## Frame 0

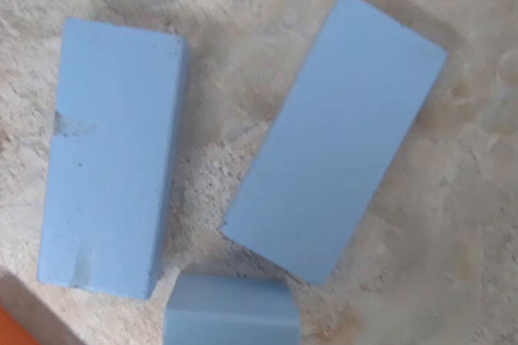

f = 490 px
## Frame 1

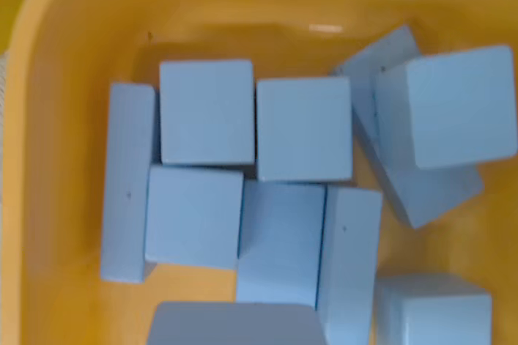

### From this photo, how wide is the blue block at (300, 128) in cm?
3.0

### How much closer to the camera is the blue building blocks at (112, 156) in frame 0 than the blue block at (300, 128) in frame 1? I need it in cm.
3.4

